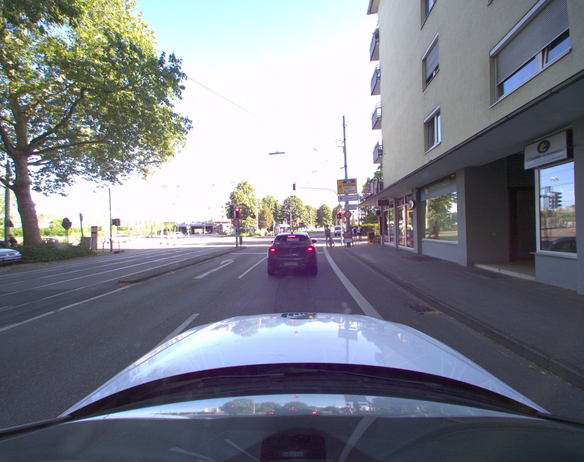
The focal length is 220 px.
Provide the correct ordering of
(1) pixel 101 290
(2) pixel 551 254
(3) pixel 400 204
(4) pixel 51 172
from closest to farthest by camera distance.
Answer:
(2) pixel 551 254
(1) pixel 101 290
(3) pixel 400 204
(4) pixel 51 172

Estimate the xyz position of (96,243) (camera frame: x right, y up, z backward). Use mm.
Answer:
(-15815, -1063, -17355)

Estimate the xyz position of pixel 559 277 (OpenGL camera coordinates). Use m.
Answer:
(5.37, -0.96, -4.46)

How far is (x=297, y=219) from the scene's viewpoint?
2975 inches

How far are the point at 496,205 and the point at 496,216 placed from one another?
33 cm

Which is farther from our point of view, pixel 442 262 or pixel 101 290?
pixel 442 262

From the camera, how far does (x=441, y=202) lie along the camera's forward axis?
31.9 ft

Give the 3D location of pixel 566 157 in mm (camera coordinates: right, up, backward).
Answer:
(5150, 1349, -4157)

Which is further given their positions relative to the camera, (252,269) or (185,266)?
(185,266)

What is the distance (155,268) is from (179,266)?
1.09 m

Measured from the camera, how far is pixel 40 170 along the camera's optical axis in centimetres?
1754

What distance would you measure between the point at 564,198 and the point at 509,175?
3339mm

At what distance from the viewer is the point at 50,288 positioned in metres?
6.15

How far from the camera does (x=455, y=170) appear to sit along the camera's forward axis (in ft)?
24.5

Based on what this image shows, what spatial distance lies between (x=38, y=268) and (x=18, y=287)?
6.54 m

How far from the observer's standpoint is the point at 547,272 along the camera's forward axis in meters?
4.66

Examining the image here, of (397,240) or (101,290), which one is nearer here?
(101,290)

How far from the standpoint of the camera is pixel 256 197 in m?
56.2

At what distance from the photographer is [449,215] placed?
30.0 ft

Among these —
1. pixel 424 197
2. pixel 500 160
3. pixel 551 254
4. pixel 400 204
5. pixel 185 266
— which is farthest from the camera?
pixel 400 204

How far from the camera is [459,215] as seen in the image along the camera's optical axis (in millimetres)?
7368

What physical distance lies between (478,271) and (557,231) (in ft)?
6.81

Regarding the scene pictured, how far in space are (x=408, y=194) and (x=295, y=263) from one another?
8358 mm
